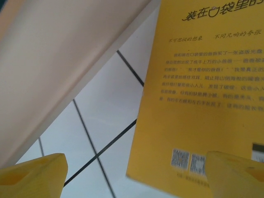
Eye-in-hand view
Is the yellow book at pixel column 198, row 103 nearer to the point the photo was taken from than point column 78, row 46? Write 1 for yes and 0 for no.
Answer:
1
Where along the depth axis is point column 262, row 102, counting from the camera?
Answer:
Around 4.5 in
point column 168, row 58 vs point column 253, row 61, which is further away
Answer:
Point column 168, row 58
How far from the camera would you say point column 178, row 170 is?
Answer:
Around 5.2 in
